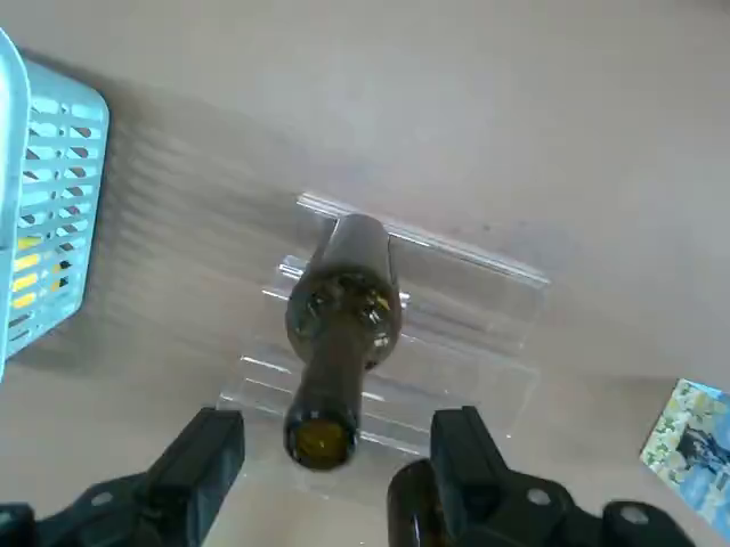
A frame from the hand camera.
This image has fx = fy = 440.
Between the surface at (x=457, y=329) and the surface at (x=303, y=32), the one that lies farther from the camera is the surface at (x=457, y=329).
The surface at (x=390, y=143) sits 18.2 in from the camera.
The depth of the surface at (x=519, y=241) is 19.3 in.
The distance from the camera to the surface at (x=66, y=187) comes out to 16.0 in.
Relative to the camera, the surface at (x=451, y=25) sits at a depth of 17.1 in.
